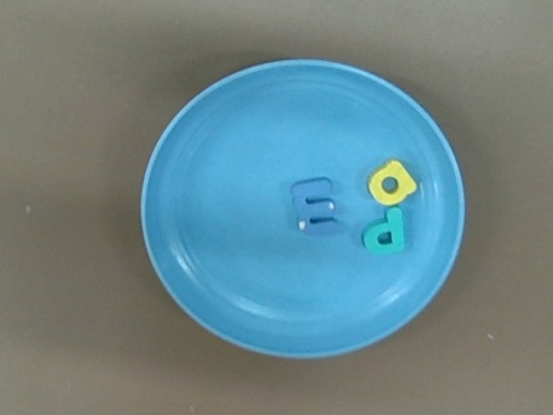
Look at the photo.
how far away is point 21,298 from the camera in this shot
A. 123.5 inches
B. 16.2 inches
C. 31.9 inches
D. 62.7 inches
B
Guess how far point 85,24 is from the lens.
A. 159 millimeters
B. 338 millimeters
B
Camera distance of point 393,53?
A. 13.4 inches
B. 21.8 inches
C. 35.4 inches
A
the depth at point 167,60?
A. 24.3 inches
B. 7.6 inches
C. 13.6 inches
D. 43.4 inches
C
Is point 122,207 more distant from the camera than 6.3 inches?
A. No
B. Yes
B
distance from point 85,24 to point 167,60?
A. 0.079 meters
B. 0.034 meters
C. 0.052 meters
C
